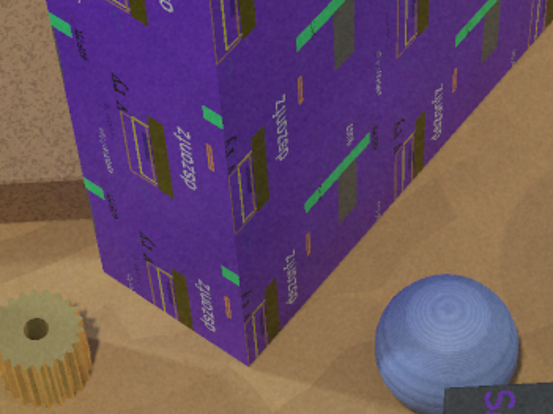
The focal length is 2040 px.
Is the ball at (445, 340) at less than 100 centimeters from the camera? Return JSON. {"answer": true}
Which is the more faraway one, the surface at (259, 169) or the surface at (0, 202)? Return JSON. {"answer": "surface at (0, 202)"}
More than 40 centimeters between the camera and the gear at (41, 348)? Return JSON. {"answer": true}
